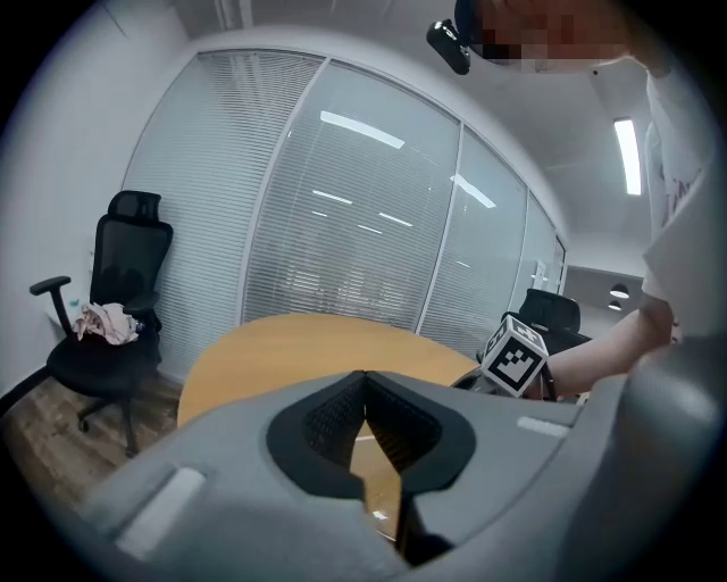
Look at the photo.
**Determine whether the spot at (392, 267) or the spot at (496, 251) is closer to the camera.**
spot at (392, 267)

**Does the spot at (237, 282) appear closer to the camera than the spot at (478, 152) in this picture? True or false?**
True.

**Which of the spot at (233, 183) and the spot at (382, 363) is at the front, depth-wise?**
spot at (382, 363)

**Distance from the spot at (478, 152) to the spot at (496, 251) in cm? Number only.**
87.3

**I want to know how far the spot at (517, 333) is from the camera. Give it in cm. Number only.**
16.5

